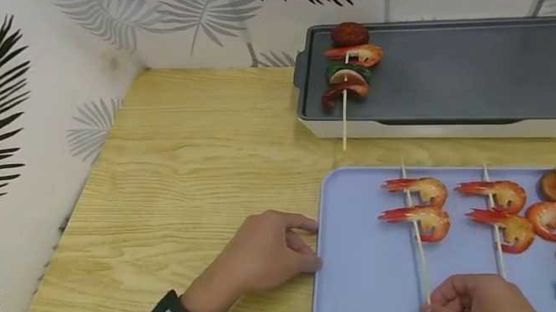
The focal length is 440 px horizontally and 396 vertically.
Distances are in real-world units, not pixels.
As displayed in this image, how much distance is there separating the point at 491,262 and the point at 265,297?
0.809 ft

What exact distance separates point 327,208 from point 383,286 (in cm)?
11.3

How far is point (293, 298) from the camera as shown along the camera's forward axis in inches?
18.68

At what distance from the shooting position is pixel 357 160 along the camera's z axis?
1.844 ft

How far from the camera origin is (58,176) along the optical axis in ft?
1.88

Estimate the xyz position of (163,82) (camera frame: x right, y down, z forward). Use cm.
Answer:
(-18.5, -13.4, 71.3)

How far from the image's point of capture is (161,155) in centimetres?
62.7

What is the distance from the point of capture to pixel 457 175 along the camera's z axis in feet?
1.66

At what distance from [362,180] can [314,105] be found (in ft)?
0.39

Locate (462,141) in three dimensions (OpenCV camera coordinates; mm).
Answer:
(239, -21, 549)

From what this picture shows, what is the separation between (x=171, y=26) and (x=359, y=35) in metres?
0.26

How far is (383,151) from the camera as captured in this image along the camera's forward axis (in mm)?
560

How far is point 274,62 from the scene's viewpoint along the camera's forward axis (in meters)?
0.68

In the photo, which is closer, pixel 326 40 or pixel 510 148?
pixel 510 148

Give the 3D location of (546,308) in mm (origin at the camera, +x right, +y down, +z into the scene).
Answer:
(268, 168, 426)

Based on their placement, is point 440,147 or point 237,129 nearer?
point 440,147

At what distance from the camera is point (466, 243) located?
0.47 meters

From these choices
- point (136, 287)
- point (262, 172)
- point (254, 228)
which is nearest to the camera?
point (254, 228)

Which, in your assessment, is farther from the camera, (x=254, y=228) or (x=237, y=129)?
(x=237, y=129)

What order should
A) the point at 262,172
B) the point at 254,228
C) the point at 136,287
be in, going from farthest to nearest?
the point at 262,172
the point at 136,287
the point at 254,228

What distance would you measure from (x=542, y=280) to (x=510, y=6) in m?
0.38

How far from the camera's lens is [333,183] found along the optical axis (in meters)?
0.53

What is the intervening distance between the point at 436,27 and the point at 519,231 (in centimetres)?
33.3
